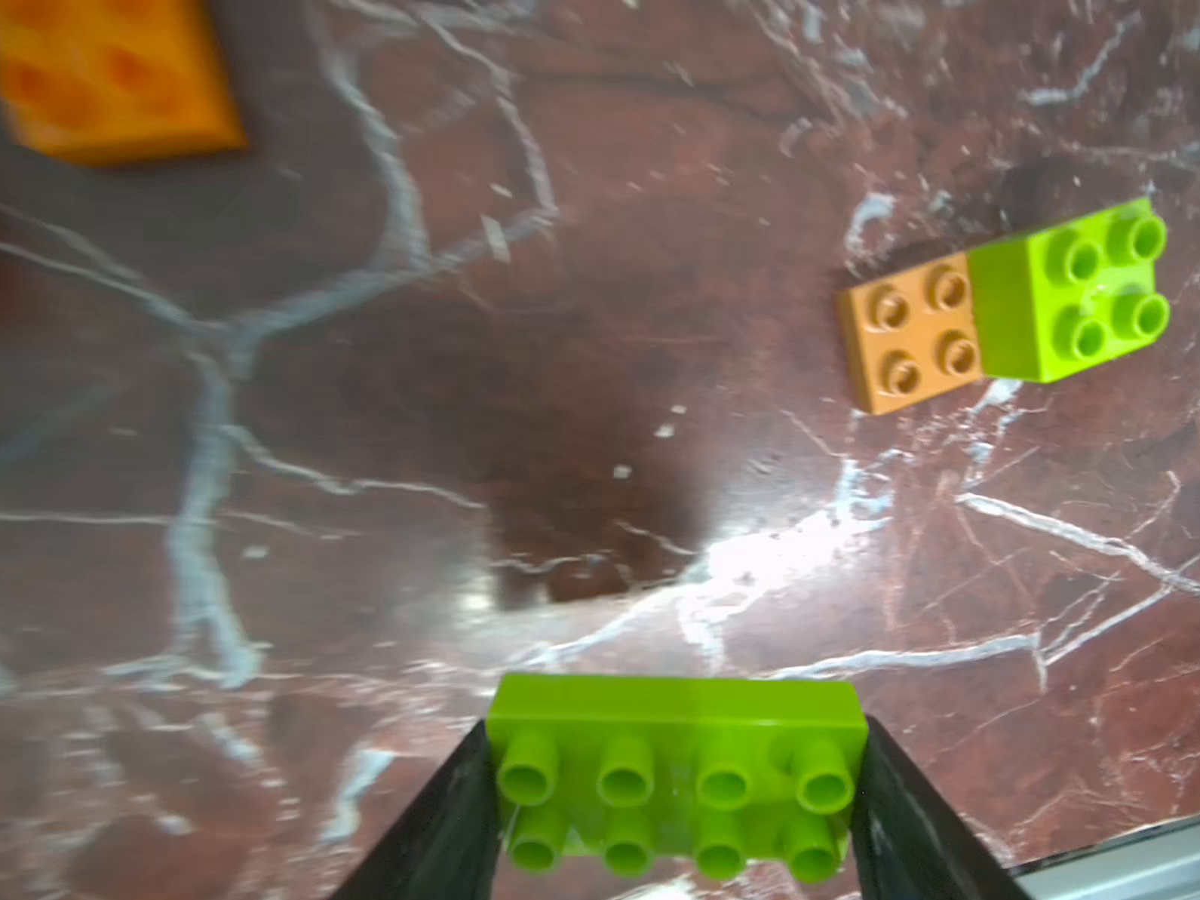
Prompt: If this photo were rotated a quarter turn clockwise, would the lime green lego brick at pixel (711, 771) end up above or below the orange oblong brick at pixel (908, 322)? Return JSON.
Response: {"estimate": "above"}

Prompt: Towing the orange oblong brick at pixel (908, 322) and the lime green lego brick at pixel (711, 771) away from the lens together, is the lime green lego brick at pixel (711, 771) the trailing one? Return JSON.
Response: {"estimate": "yes"}

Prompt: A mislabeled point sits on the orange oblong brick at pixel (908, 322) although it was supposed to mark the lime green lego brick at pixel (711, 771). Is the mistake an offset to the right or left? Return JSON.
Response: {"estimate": "right"}

